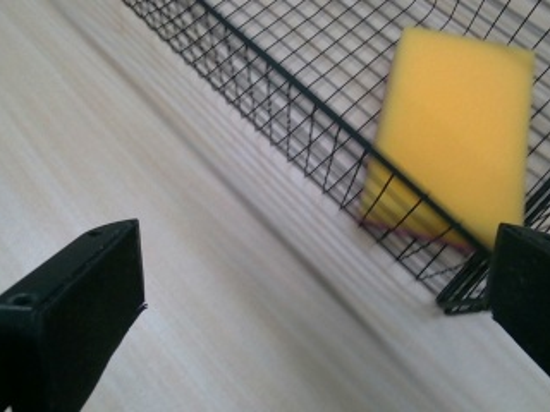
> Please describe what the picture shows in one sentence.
The picture shows a yellow sponge in a black wire basket on a light wood-grain surface, with the dark fingers of a gripper visible at the left and right edges.
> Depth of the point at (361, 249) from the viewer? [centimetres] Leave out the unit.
19.6
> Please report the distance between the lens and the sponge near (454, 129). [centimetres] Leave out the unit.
18.0
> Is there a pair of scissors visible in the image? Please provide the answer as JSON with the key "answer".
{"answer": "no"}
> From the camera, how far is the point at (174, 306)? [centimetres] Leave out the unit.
19.0
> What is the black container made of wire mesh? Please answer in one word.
Basket
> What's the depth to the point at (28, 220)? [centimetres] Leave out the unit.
20.6
